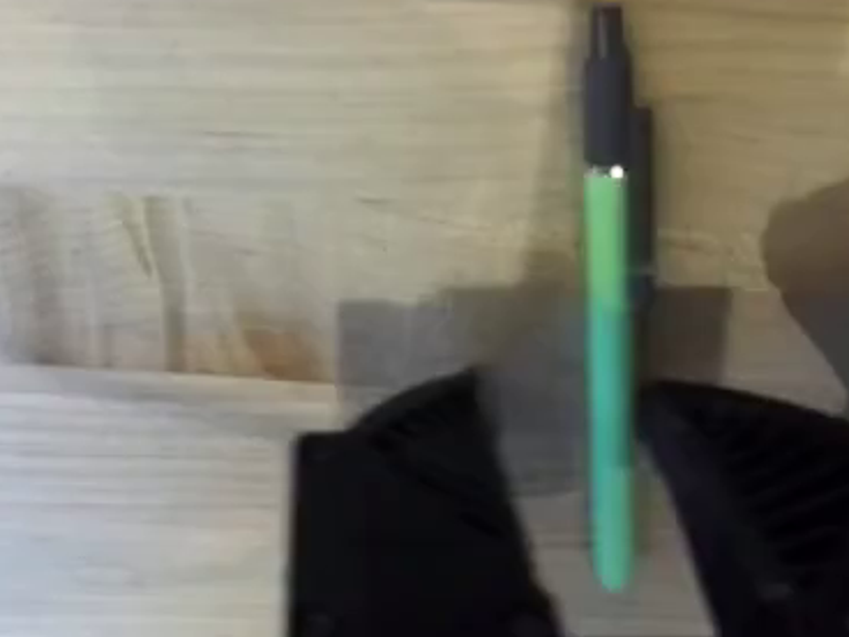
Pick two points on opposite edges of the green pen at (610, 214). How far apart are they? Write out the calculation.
Actual size ≈ 14.4 cm
Opposite edges: (605, 5), (620, 589)
Size in pixels = √((620 - 605)² + (589 - 5)²) = 584 px
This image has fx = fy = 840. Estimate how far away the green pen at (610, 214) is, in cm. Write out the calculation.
Distance = focal length · actual size / size in pixels = 840 · 14.4 / 584 = 20.7 cm
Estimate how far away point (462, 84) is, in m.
0.186
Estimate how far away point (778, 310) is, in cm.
20.1
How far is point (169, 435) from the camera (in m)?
0.223
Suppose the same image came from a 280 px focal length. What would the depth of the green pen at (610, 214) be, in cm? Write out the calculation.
Distance = focal length · actual size / size in pixels = 280 · 14.4 / 584 = 6.9 cm
